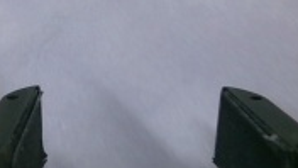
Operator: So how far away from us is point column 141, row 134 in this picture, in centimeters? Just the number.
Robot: 14.1
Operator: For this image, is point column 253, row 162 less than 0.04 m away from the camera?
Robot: No.
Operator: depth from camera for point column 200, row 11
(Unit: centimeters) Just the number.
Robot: 17.0
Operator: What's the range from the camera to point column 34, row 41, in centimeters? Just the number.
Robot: 17.0
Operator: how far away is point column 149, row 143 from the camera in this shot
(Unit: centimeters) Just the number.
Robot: 13.9
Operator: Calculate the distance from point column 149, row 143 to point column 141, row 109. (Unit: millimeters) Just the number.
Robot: 15
